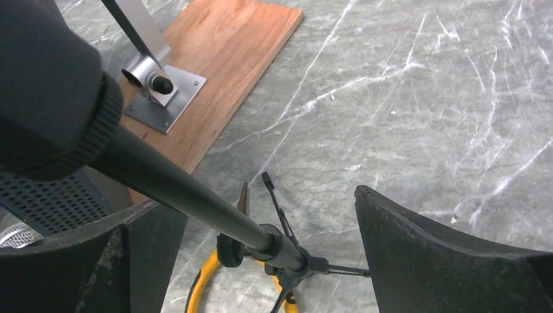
To centre the metal bracket at pixel x=158, y=104 in the photo, should the camera be panned right or left?

left

For a grab at the centre of this view, which way should the robot correct to get the metal bracket at pixel x=158, y=104, left or right?

left

